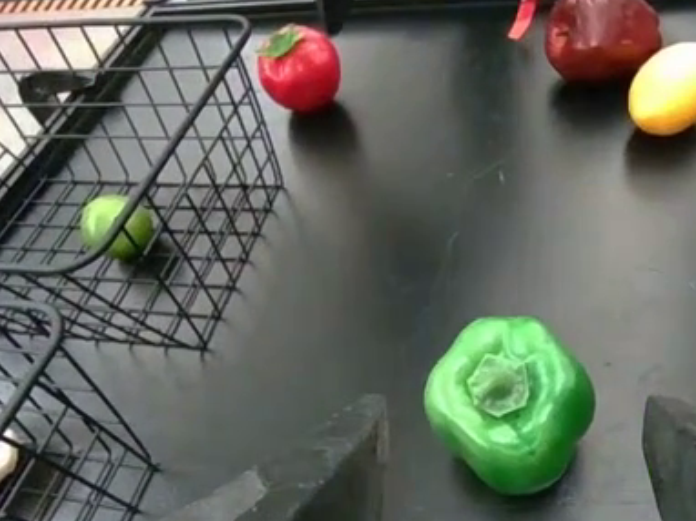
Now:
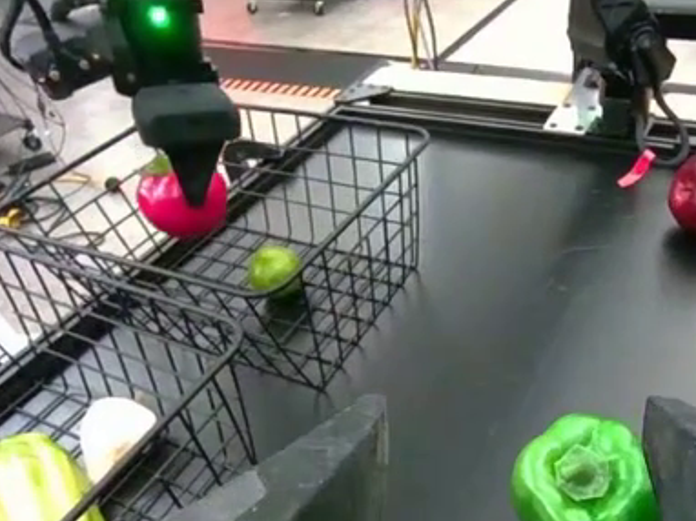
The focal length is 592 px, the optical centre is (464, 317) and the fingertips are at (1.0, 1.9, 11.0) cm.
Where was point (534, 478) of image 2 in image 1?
[448, 403]
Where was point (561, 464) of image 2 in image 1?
[474, 382]
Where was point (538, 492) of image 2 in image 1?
[455, 417]
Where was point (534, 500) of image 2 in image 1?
[453, 425]
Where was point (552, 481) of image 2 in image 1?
[469, 402]
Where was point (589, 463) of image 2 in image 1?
[504, 374]
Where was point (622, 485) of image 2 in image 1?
[543, 389]
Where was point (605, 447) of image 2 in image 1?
[519, 350]
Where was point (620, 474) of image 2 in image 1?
[540, 377]
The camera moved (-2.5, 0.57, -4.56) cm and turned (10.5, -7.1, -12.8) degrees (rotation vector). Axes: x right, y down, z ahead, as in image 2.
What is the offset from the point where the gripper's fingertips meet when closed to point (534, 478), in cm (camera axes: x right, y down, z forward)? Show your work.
Same point in image 1: (448, 403)
Lens distortion: small
Without the rotation = (448, 403) rotated by (-10.5, 7.1, 12.8) degrees = (490, 520)
Shift in x = 490 − 534 = -44 px
Pixels from centre = 490 − 464 = 26 px
Depth = (focal length × move right − pixels from centre × move ahead) / shift = (592 × (-2.5) − 26 × (-4.56)) / (-44) = (-1480 − (-118.56)) / (-44) = -1361.44 / (-44) = 30.9 cm
Right of the camera = (x − centre x) × depth / focal length = (534 − 464) × 30.9 / 592 = 3.7 cm
Down from the camera = (y − centre y) × depth / focal length = (478 − 317) × 30.9 / 592 = 8.4 cm
Offset = (right, down, depth) − fingertips = (3.7, 8.4, 30.9) − (1.0, 1.9, 11.0) = (2.7, 6.5, 19.9) cm
Between the fingers? no
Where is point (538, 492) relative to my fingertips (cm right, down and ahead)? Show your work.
Same point in image 1: (455, 417)
Lens distortion: small
Without the rotation = (455, 417) rotated by (-10.5, 7.1, 12.8) degrees = (494, 537)
Shift in y = 537 − 492 = 45 px
Pixels from centre = 537 − 317 = 220 px
Depth = (focal length × move down − pixels from centre × move ahead) / shift = (592 × 0.57 − 220 × (-4.56)) / 45 = (337.44 − (-1003.2)) / 45 = 1340.64 / 45 = 29.8 cm
Right of the camera = (x − centre x) × depth / focal length = (538 − 464) × 29.8 / 592 = 3.7 cm
Down from the camera = (y − centre y) × depth / focal length = (492 − 317) × 29.8 / 592 = 8.8 cm
Offset = (right, down, depth) − fingertips = (3.7, 8.8, 29.8) − (1.0, 1.9, 11.0) = (2.7, 6.9, 18.8) cm
Between the fingers? no
